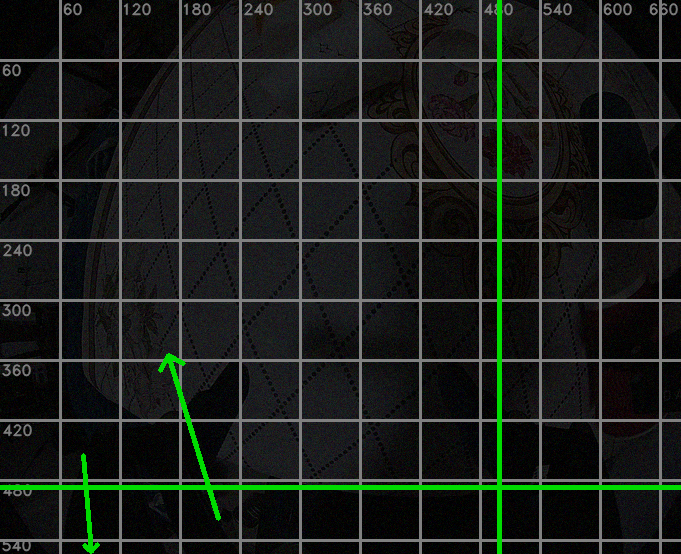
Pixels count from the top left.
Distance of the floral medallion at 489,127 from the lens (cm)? 16 cm.
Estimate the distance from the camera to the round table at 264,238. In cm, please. 18 cm.
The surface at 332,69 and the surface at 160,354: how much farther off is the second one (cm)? 7 cm.
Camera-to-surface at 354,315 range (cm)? 17 cm.
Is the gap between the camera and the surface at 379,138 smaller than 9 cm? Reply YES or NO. NO.
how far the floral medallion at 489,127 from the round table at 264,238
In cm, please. 20 cm.
